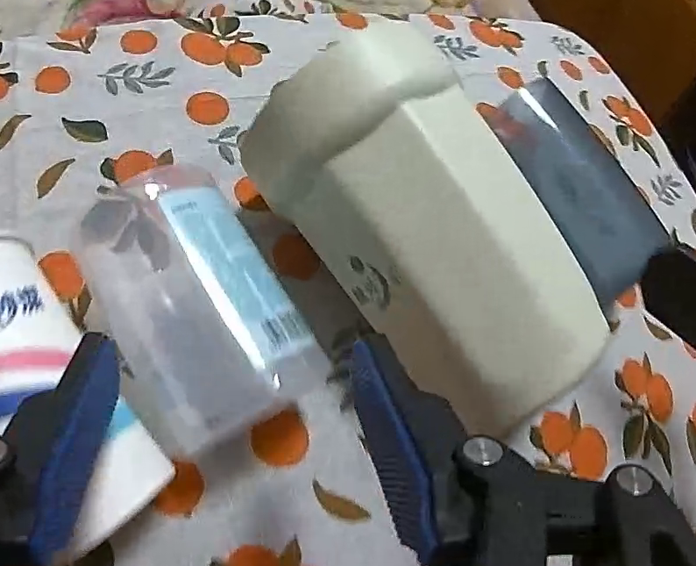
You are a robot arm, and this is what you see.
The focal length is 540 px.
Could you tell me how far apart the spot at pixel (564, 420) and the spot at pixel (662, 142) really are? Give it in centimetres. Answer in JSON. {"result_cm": 25.2}
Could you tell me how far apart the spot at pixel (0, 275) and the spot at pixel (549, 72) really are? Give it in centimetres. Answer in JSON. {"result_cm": 36.2}
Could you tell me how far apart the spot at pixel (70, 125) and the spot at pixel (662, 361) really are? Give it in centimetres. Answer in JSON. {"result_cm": 33.0}
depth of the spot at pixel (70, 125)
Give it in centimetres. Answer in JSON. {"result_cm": 21.5}
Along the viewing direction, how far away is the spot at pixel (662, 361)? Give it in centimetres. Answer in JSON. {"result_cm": 26.4}
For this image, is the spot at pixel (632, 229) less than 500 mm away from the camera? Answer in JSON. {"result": true}
